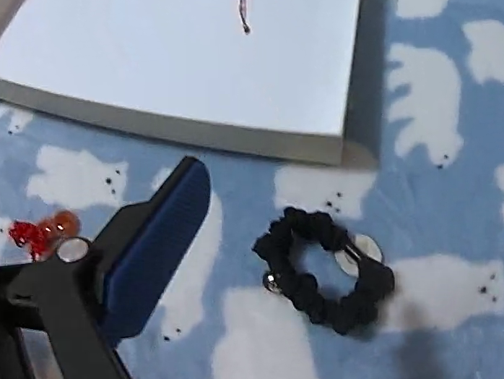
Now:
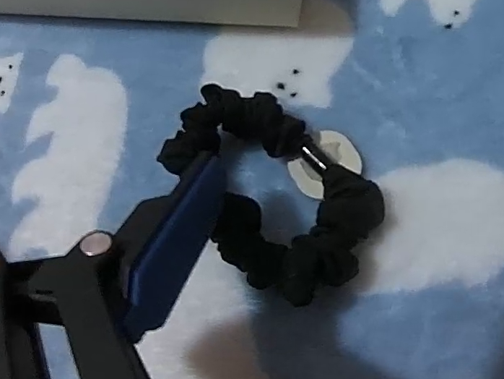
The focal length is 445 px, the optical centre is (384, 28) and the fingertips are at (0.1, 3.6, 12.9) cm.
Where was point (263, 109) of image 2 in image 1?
[322, 222]
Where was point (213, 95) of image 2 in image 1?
[290, 213]
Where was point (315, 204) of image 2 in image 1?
[353, 279]
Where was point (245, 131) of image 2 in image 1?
[308, 234]
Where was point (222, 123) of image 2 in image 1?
[293, 228]
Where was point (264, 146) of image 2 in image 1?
[321, 243]
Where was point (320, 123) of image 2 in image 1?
[356, 229]
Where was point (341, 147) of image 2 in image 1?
[368, 245]
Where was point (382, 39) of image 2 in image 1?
[395, 175]
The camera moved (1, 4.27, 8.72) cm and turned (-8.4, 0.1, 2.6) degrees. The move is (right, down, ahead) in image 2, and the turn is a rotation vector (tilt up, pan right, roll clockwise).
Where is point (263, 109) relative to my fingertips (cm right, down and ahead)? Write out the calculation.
In image 1: (322, 222)
Lens distortion: large, but it has little effect on this depth
With the camera's turn undone = (322, 222) rotated by (8.4, -0.1, -2.6) degrees = (331, 151)
Shift in x = 331 - 263 = 68 px
Pixels from centre = 331 - 384 = -53 px
Depth = (focal length · move right - pixels from centre · move ahead) / shift = (445 · 1 - (-53) · 8.72) / 68 = (445 - (-462.16)) / 68 = 907.16 / 68 = 13.3 cm
Right of the camera = (x - centre x) · depth / focal length = (263 - 384) · 13.3 / 445 = -3.6 cm
Down from the camera = (y - centre y) · depth / focal length = (109 - 28) · 13.3 / 445 = 2.4 cm
From the fingertips = (right, down, depth) - fingertips = (-3.6, 2.4, 13.3) - (0.1, 3.6, 12.9) = (-3.7, -1.2, 0.4) cm
Is that point where the fingertips would close? maybe
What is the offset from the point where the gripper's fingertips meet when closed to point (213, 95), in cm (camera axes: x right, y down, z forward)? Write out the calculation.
In image 1: (290, 213)
Lens distortion: large, but it has little effect on this depth
With the camera's turn undone = (290, 213) rotated by (8.4, -0.1, -2.6) degrees = (300, 144)
Shift in x = 300 - 213 = 87 px
Pixels from centre = 300 - 384 = -84 px
Depth = (focal length · move right - pixels from centre · move ahead) / shift = (445 · 1 - (-84) · 8.72) / 87 = (445 - (-732.48)) / 87 = 1177.48 / 87 = 13.5 cm
Right of the camera ≈ -5.6 cm
Down from the camera ≈ 2.2 cm
From the fingertips = (right, down, depth) - fingertips = (-5.6, 2.2, 13.5) - (0.1, 3.6, 12.9) = (-5.7, -1.4, 0.6) cm
Is that point where the fingertips would close? no
